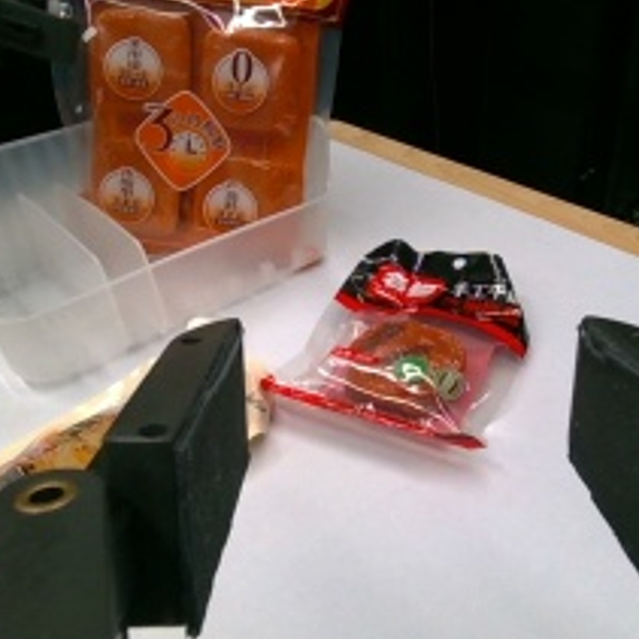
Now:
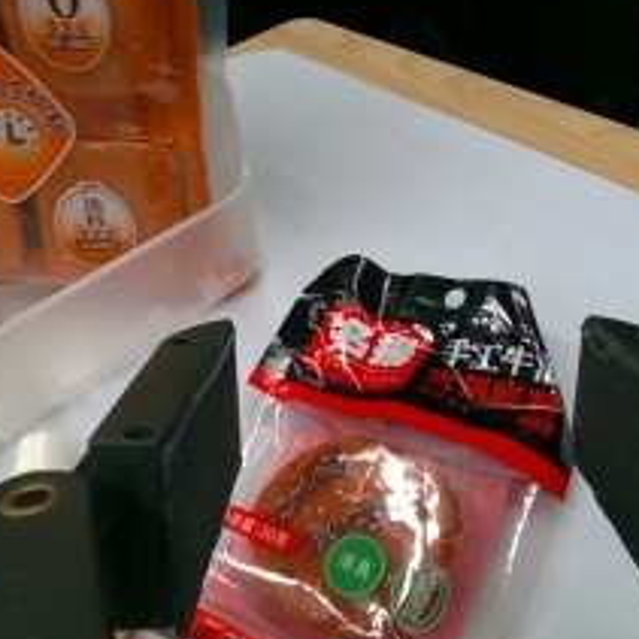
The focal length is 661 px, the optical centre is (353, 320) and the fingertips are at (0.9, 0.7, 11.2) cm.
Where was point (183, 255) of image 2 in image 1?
[284, 231]
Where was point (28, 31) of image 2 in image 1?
[215, 88]
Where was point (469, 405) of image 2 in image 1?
[469, 312]
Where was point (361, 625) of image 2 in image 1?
[416, 390]
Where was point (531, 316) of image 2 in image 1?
[505, 270]
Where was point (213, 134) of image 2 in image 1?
[312, 162]
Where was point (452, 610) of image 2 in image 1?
[464, 395]
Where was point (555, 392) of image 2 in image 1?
[518, 308]
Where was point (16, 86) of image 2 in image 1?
[199, 118]
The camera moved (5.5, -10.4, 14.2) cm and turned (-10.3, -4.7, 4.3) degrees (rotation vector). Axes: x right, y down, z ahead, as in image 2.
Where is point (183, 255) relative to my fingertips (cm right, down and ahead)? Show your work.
Match in image 1: (284, 231)
Lens distortion: small
Without the rotation = (284, 231) rotated by (10.3, 4.7, -4.3) degrees = (326, 110)
Parallax in y = 110 - 255 = -145 px
Pixels from centre = 110 - 320 = -210 px
Depth = (focal length * move down - pixels from centre * move ahead) / parallax = (661 * (-10.4) - (-210) * 14.2) / (-145) = (-6874.4 - (-2982)) / (-145) = -3892.4 / (-145) = 26.8 cm
Right of the camera = (x - centre x) * depth / focal length = (183 - 353) * 26.8 / 661 = -6.9 cm
Down from the camera = (y - centre y) * depth / focal length = (255 - 320) * 26.8 / 661 = -2.6 cm
Offset = (right, down, depth) - fingertips = (-6.9, -2.6, 26.8) - (0.9, 0.7, 11.2) = (-7.8, -3.3, 15.6) cm
Would the fingertips close on that exact spot? no
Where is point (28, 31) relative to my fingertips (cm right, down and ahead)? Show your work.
Match in image 1: (215, 88)
Lens distortion: small
Without the rotation = (215, 88) rotated by (10.3, 4.7, -4.3) degrees = (239, -41)
Parallax in x = 239 - 28 = 211 px
Pixels from centre = 239 - 353 = -114 px
Depth = (focal length * move right - pixels from centre * move ahead) / parallax = (661 * 5.5 - (-114) * 14.2) / 211 = (3635.5 - (-1618.8)) / 211 = 5254.3 / 211 = 24.9 cm
Right of the camera ~ -12.4 cm
Down from the camera ~ -11.0 cm
Offset = (right, down, depth) - fingertips = (-12.4, -11.0, 24.9) - (0.9, 0.7, 11.2) = (-13.3, -11.7, 13.7) cm
Would the fingertips close on that exact spot? no
